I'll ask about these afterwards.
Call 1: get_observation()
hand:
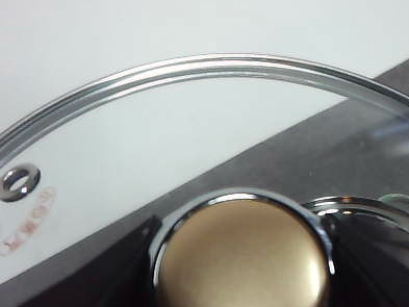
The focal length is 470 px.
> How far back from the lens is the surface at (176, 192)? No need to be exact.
33 inches
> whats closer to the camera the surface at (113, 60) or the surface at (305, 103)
the surface at (113, 60)
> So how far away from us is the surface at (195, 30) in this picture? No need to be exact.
28 inches
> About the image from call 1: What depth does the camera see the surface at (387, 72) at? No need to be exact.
40 inches
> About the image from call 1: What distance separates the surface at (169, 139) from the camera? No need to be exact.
32 inches
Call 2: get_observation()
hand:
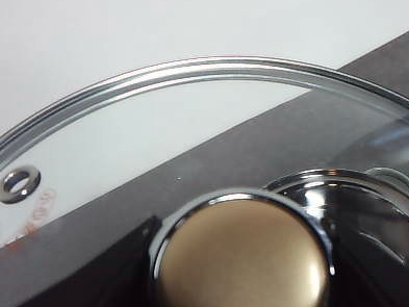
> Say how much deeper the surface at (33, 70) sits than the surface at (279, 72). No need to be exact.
18 inches
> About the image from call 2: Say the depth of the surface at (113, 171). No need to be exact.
30 inches
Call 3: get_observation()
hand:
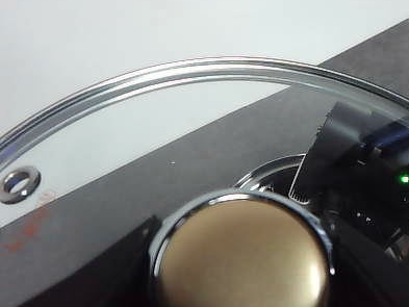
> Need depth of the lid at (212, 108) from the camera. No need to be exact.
28 inches
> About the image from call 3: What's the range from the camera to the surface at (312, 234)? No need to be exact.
4 inches
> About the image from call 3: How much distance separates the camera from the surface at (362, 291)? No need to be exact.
4 inches
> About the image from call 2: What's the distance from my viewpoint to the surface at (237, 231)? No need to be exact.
4 inches
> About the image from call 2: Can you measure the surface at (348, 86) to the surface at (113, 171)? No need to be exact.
24 inches
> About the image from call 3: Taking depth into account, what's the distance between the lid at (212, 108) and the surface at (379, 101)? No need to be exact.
21 inches
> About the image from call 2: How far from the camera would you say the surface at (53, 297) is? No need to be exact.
4 inches
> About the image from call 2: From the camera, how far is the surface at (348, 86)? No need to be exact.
7 inches
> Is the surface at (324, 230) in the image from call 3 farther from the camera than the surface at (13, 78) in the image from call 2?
no
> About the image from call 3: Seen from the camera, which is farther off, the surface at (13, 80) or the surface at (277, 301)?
the surface at (13, 80)
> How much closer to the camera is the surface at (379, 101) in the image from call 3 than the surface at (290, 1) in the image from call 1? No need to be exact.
23 inches
